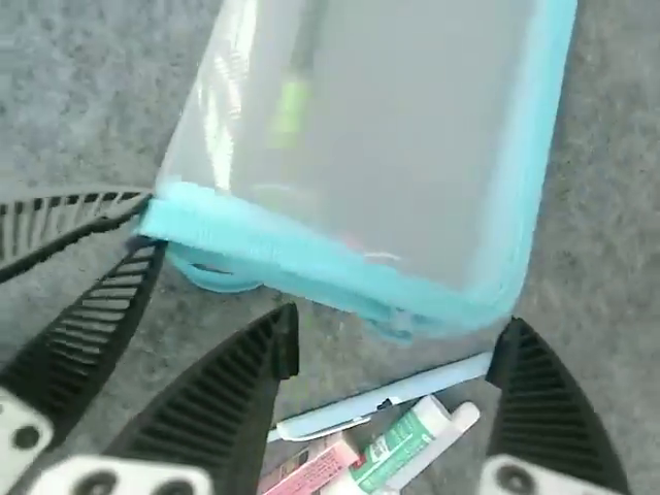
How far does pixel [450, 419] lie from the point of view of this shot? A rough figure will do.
25 cm.
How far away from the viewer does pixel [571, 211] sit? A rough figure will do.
24 cm.
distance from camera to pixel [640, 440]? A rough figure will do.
27 cm.
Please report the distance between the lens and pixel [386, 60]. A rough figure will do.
22 cm.
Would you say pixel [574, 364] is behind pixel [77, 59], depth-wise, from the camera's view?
Yes.
